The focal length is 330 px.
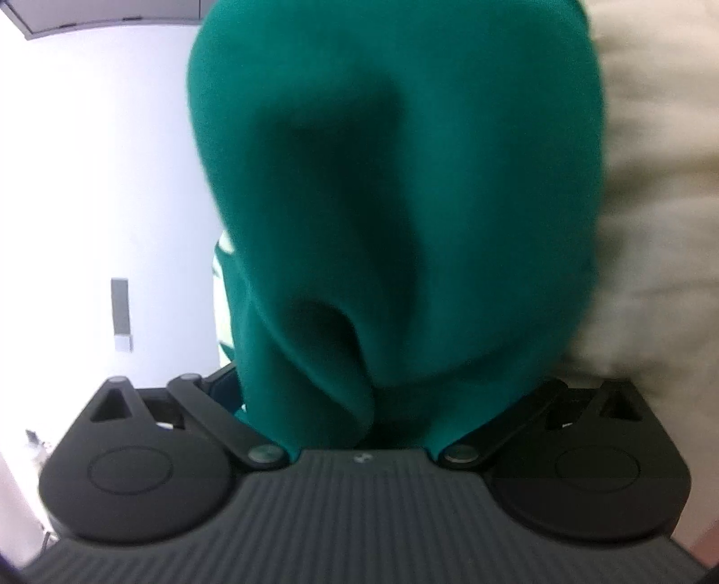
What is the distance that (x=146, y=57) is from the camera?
110.8cm

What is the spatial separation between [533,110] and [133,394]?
0.380 feet

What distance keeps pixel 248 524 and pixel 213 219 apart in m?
1.563

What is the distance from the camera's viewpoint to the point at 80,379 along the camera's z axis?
4.008 ft

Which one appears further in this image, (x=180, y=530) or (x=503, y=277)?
(x=503, y=277)

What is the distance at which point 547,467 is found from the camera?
4.9cm

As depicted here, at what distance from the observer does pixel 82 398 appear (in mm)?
1235

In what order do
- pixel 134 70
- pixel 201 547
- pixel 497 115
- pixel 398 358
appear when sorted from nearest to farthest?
pixel 201 547, pixel 497 115, pixel 398 358, pixel 134 70

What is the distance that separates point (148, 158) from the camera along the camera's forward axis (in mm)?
1231

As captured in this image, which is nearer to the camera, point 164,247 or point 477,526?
point 477,526

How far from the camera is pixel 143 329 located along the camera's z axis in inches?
53.21

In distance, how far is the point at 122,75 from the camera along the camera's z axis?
107.8cm

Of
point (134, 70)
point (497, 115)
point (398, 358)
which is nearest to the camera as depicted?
point (497, 115)

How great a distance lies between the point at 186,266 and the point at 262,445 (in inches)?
61.41

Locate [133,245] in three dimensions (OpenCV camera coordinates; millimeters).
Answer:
(-1047, -172, 1273)

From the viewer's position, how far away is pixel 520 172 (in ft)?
0.217

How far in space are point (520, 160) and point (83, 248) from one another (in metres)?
1.727

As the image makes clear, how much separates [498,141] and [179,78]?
173.1 centimetres

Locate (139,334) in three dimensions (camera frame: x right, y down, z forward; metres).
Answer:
(-1.071, 0.244, 1.346)

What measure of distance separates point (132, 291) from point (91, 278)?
0.230 metres

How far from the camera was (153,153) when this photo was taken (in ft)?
4.064

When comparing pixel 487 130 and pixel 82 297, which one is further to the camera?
pixel 82 297

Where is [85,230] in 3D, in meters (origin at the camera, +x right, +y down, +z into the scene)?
(-1.282, -0.243, 1.151)
